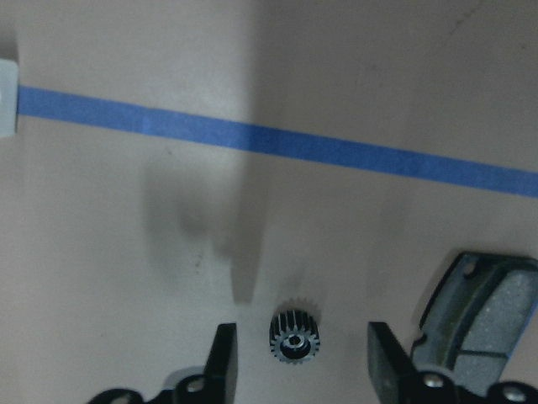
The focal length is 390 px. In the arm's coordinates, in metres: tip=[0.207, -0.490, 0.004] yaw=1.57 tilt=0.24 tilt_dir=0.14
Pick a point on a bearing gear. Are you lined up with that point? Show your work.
Bearing gear: at (294, 334)
Spot straight below the gripper: (300, 334)
Offset right in the picture ≈ -0.002 m
Offset up in the picture ≈ 0.000 m
Picture right, in the arm's axes = (cos(yaw), sin(yaw)) = (cos(1.57), sin(1.57)) = (0.001, 1.000)
Picture up, in the arm's axes = (-sin(yaw), cos(yaw)) = (-1.000, 0.001)
Move = offset right × picture right + offset up × picture up = -0.002 × (0.001, 1.000) + 0.000 × (-1.000, 0.001) = (0.000, -0.002) m
Target = tip + move = (0.207, -0.490) + (0.000, -0.002) = (0.207, -0.492) m
Length of the move = √(0.000² + (-0.002)²) = 0.002 m
Lined up (within 0.02 m)? 0.002 < 0.02, so yes
